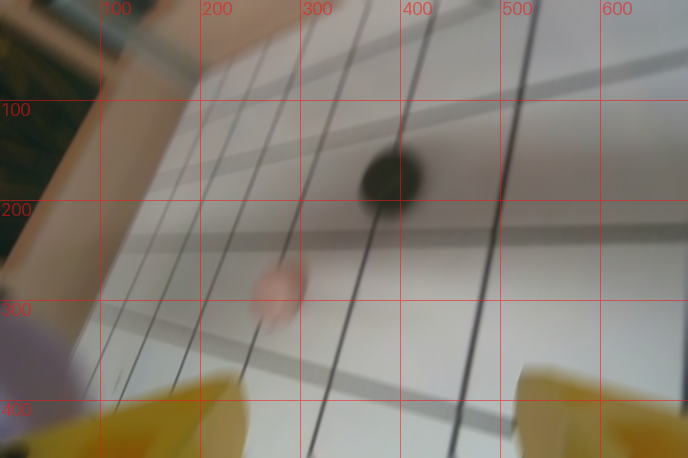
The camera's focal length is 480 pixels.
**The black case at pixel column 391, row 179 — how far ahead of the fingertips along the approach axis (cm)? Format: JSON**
{"estimate_cm": 24.2}

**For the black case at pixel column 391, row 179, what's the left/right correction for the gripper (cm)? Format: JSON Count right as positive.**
{"right_cm": 1.2}

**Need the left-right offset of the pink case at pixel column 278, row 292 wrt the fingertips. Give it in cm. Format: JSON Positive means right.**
{"right_cm": -7.2}

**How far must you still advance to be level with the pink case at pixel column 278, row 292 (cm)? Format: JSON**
{"estimate_cm": 23.4}

